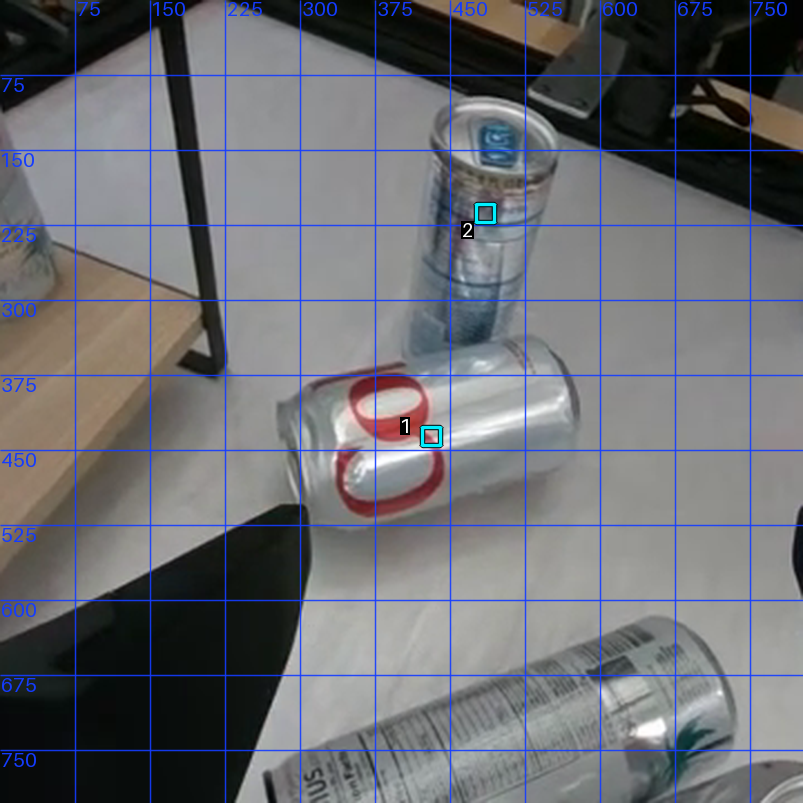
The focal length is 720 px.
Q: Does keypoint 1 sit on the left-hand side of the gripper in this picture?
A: Yes
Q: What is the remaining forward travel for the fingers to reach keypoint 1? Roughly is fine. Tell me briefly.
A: 7 inches more.
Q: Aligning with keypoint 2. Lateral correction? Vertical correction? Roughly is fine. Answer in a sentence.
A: Move 0 inches left and 1 inch up to align with keypoint 2.
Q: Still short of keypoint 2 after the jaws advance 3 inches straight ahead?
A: Yes
